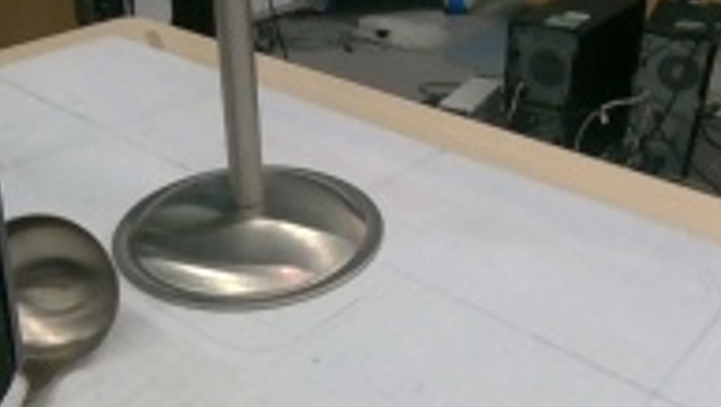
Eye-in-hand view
From where the camera stands, is pixel (674, 28) or pixel (136, 386) closer? pixel (136, 386)
How far off is pixel (390, 13) from whoever took this picture? 3.335 m
Estimate the distance between the camera and pixel (509, 169). 0.517 m
Checking: how far is pixel (181, 304) from my camera right now? 0.389 m
Depth reading at pixel (28, 270)? 0.341 m
Report the depth value at pixel (424, 196). 0.483 m
